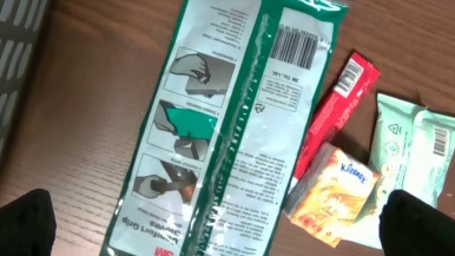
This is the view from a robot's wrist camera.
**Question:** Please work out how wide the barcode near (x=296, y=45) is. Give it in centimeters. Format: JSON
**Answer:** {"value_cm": 3.5}

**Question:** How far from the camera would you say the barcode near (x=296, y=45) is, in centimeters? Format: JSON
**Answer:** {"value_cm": 32.8}

